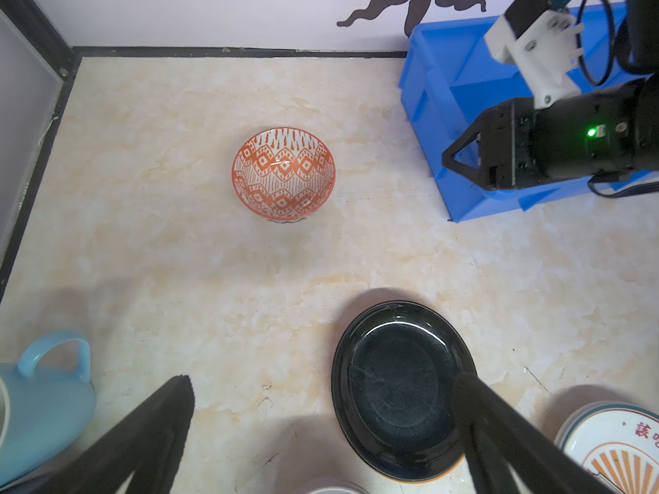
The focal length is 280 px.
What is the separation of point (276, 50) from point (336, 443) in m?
0.555

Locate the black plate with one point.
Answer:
(395, 384)

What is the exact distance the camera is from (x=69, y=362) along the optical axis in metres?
0.280

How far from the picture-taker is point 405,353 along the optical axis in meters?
0.309

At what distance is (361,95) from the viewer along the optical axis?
437mm

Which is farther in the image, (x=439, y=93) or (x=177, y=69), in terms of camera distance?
(x=177, y=69)

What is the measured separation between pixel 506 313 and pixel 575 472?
0.326 meters

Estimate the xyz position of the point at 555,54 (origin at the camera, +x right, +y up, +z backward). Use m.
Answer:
(0.181, 0.145, -0.224)

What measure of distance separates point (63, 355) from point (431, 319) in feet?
1.290

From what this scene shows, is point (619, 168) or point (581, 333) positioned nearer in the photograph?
point (619, 168)

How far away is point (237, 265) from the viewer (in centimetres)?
33.0

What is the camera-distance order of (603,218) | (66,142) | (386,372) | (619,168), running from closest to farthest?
(619,168)
(386,372)
(66,142)
(603,218)

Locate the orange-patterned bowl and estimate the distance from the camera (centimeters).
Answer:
(283, 173), 36.0 centimeters

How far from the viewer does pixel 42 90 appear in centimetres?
39.6

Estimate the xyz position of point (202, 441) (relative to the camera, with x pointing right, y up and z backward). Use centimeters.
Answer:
(-12.5, -17.7, -27.0)

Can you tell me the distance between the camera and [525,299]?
35.0 centimetres

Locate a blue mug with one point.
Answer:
(6, 418)

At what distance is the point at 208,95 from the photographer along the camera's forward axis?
16.22 inches

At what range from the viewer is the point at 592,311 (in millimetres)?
353

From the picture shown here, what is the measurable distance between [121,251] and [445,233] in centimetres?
40.5
